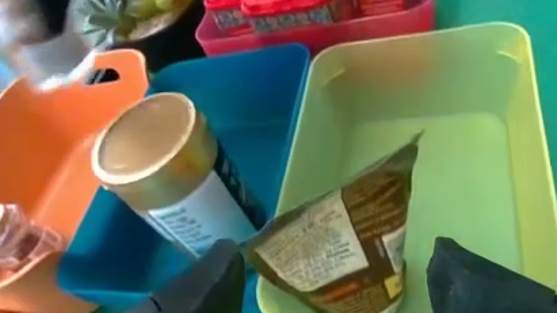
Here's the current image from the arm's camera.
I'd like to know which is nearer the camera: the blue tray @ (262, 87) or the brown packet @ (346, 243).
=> the brown packet
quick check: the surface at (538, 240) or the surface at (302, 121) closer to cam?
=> the surface at (538, 240)
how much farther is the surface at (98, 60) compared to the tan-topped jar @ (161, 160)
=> approx. 17.1 cm
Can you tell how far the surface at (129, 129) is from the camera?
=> approx. 23.9 cm
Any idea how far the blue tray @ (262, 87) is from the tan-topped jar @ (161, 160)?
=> approx. 15.3 cm
